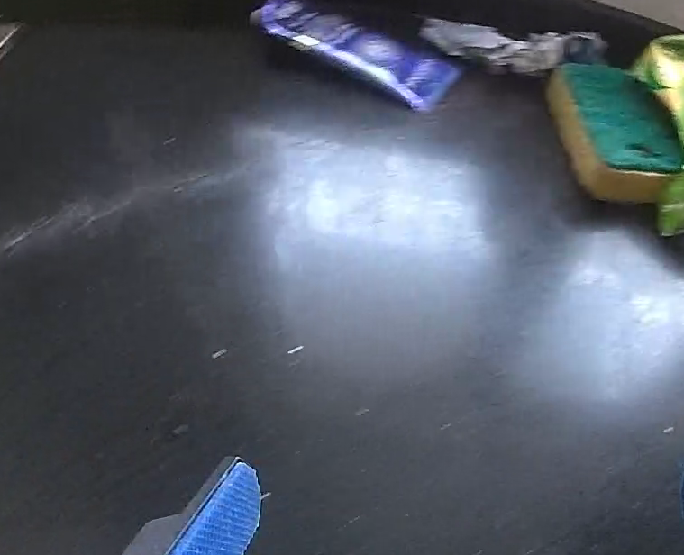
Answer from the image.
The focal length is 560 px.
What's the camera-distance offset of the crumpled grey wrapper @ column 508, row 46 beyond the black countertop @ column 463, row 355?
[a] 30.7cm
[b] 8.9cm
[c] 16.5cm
[b] 8.9cm
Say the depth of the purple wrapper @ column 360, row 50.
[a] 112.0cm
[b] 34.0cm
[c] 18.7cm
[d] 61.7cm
[b] 34.0cm
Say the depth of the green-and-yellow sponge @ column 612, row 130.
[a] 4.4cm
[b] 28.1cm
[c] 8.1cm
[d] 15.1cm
[b] 28.1cm
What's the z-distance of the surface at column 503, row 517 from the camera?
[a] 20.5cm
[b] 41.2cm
[a] 20.5cm
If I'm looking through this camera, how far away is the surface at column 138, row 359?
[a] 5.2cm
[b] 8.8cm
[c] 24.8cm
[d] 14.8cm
[c] 24.8cm
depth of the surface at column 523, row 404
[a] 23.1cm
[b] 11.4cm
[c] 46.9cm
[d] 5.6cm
[a] 23.1cm
